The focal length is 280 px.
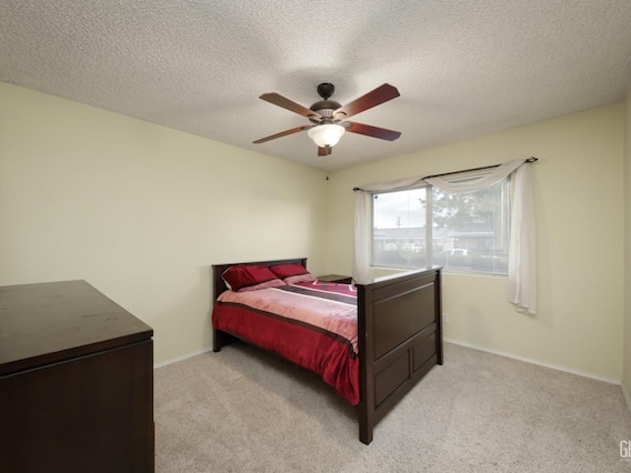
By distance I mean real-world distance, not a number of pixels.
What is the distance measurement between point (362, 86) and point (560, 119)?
83.6 inches

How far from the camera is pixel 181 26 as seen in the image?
1.60 metres

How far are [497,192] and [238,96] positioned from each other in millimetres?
2935

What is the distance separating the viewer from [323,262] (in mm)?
4889

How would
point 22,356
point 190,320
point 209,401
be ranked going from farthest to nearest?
point 190,320 > point 209,401 > point 22,356

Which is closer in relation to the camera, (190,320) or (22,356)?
(22,356)

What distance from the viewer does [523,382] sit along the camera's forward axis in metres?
2.59

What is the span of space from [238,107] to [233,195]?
1272mm

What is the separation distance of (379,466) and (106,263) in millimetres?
2731

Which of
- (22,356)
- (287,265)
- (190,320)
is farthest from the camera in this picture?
(287,265)

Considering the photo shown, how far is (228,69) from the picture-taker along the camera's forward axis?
200cm

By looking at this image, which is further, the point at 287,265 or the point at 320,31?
the point at 287,265

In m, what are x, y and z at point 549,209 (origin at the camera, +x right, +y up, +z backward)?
(2.34, 0.27, -2.90)

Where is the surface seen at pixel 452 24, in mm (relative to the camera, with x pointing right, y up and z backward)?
(777, 1204, -1630)

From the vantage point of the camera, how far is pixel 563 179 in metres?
2.83

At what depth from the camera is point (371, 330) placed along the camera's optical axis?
1.92 metres

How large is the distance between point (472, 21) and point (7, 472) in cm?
254

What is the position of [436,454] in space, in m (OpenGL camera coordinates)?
(0.73, -1.34, -1.75)

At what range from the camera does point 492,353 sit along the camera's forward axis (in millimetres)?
3206

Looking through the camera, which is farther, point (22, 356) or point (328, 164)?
point (328, 164)

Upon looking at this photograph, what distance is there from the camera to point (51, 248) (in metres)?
2.30

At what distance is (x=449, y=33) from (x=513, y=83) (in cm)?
92

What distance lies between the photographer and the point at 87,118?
2481 millimetres
